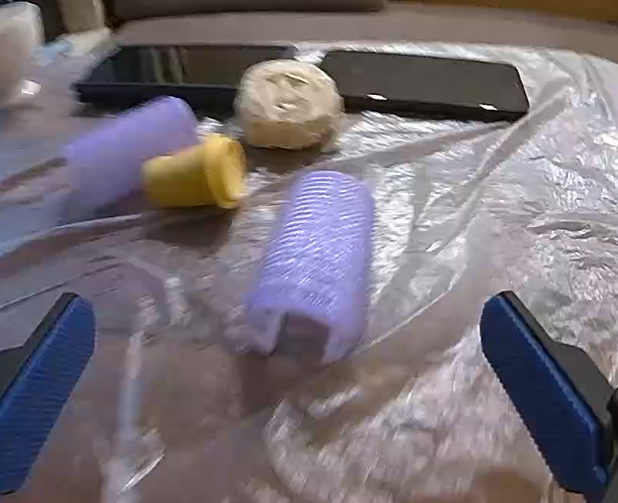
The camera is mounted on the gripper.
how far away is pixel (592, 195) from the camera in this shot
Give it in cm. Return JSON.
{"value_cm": 22.2}
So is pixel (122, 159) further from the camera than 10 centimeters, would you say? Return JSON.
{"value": true}
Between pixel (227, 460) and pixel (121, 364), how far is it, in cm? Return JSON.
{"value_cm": 6.0}
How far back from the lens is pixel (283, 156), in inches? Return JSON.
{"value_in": 10.2}
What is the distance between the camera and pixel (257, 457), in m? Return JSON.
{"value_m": 0.151}
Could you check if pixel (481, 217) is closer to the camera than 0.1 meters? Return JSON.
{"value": false}
